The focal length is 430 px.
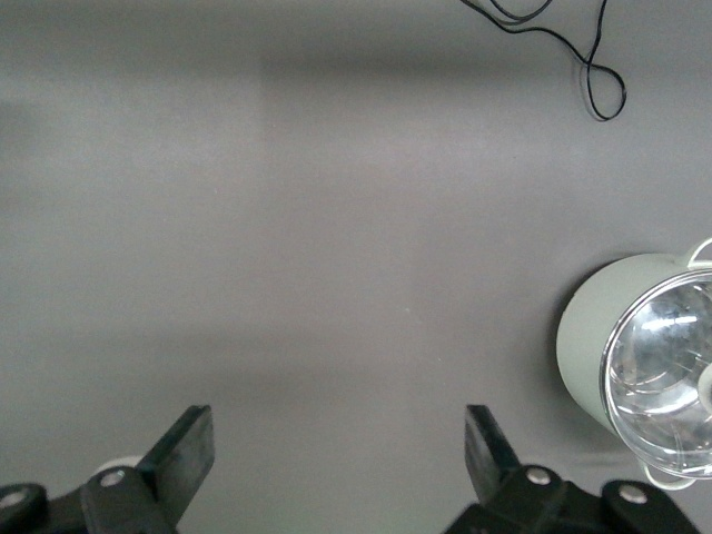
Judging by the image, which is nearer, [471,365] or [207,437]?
[207,437]

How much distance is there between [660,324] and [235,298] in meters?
0.559

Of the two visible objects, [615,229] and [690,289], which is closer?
[690,289]

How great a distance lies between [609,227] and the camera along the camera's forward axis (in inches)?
23.13

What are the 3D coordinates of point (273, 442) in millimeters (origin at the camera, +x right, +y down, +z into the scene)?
(-127, 257, 635)

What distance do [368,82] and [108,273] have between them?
1.451 ft

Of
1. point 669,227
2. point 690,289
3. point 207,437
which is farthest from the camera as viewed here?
point 669,227

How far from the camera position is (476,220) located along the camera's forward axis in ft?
1.926

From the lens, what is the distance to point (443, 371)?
61.9cm

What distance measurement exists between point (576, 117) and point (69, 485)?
2.958ft

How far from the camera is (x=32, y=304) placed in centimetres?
60.5

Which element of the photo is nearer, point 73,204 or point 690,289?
point 690,289

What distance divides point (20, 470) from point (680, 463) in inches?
35.66

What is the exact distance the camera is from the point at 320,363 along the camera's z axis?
2.026 feet

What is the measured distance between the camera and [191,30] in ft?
1.807

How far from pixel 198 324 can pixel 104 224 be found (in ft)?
0.617

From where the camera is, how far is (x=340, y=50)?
55.5cm

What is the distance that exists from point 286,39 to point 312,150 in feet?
0.473

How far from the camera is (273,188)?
1.904ft

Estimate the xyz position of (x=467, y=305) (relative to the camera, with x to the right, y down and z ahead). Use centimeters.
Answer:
(15.3, 5.2, 60.5)

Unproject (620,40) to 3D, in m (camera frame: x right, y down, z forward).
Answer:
(0.338, -0.295, 0.552)

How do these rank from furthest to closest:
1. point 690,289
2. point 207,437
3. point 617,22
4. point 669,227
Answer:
point 669,227
point 617,22
point 690,289
point 207,437

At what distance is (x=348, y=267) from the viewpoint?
59.7 centimetres
